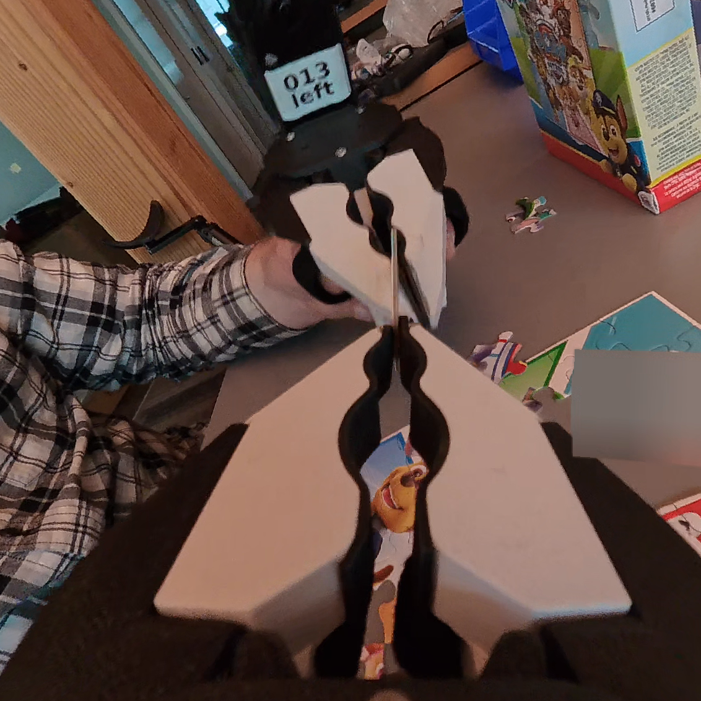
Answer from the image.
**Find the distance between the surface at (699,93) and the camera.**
around 273 millimeters

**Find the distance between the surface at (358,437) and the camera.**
around 99 millimeters

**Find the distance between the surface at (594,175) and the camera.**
around 374 millimeters

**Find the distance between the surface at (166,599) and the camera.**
around 65 millimeters

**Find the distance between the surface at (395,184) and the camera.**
around 225 millimeters

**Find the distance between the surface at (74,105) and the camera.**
around 810 millimeters

